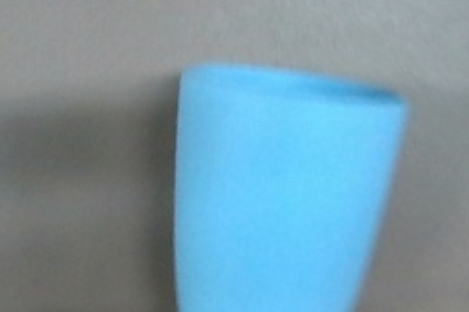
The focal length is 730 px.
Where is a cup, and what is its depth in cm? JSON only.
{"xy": [284, 152], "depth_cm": 23.0}
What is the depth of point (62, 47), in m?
0.270
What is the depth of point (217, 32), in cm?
26.9
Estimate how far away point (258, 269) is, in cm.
24.2
